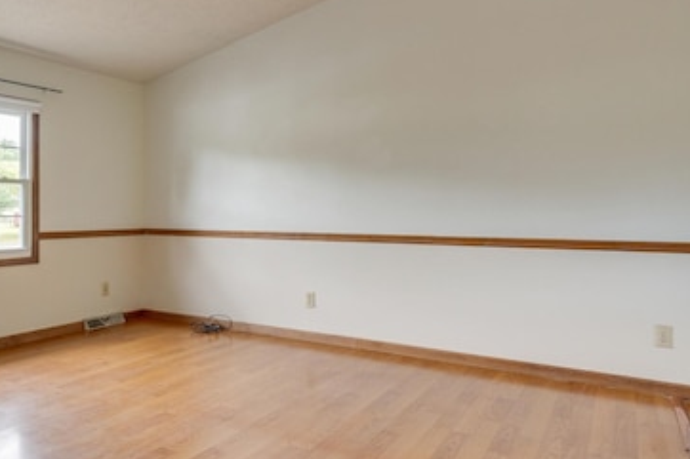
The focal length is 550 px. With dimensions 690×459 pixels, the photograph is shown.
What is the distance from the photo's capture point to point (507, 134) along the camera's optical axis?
12.6 ft

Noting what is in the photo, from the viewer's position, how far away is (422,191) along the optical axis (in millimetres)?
4068

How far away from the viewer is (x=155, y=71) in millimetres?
4844

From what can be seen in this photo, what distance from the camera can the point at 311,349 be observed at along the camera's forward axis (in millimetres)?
4244

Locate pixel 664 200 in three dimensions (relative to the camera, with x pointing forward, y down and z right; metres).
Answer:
(3.52, -0.18, 1.79)

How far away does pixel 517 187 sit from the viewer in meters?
3.83

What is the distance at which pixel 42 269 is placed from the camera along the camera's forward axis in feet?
13.5

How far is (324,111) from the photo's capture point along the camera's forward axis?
4.35 m

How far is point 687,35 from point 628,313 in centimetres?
162

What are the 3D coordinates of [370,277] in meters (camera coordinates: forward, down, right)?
(4.24, 0.35, 0.16)

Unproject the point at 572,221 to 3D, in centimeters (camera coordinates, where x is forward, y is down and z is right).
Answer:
(371, -6, 137)

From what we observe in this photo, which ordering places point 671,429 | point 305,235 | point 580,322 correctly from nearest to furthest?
point 671,429 → point 580,322 → point 305,235

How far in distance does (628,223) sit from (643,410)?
105 centimetres

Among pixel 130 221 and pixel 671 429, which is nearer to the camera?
pixel 671 429

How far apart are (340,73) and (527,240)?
5.98 ft

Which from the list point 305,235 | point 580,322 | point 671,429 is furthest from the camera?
point 305,235

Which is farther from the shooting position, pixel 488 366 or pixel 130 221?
pixel 130 221

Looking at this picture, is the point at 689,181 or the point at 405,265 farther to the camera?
the point at 405,265

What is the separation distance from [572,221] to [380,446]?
1.97 meters

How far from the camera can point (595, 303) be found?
3.68 meters

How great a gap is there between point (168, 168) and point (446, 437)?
3502 millimetres

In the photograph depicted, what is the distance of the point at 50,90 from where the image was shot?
4.12m

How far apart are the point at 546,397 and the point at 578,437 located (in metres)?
0.55
